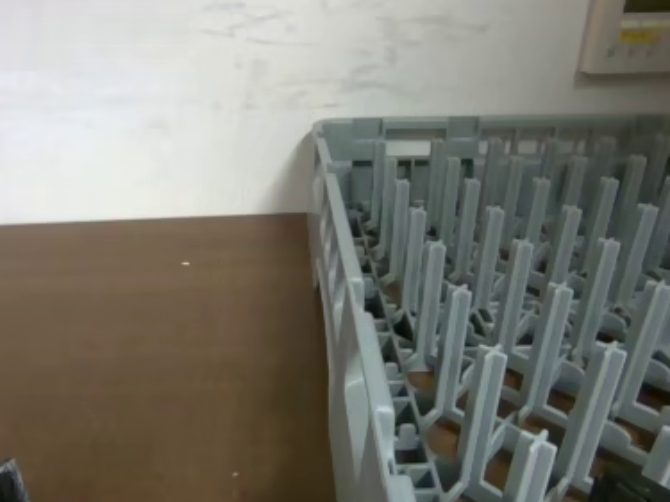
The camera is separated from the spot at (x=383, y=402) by 209 mm.
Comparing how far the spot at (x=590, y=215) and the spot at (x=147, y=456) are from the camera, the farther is the spot at (x=590, y=215).
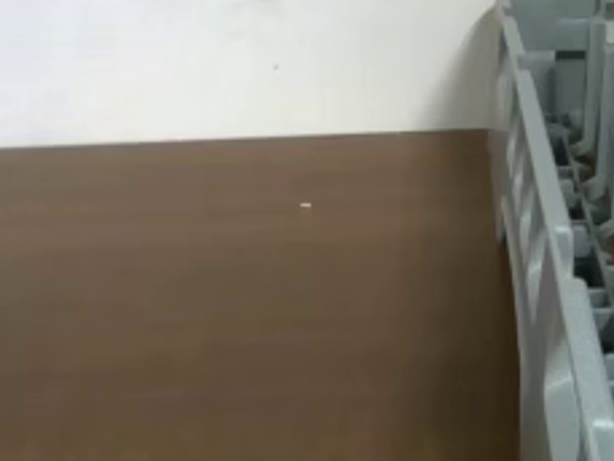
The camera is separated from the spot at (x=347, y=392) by 382 mm.
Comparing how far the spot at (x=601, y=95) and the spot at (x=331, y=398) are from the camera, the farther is the spot at (x=601, y=95).
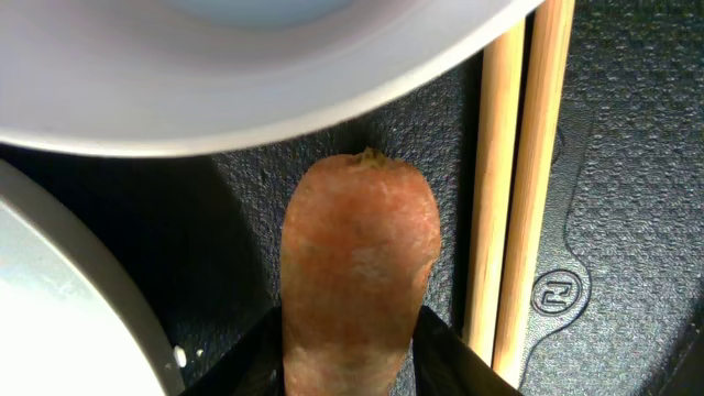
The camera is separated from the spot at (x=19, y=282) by 85 mm.
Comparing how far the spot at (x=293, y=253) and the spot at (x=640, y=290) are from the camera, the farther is the spot at (x=640, y=290).
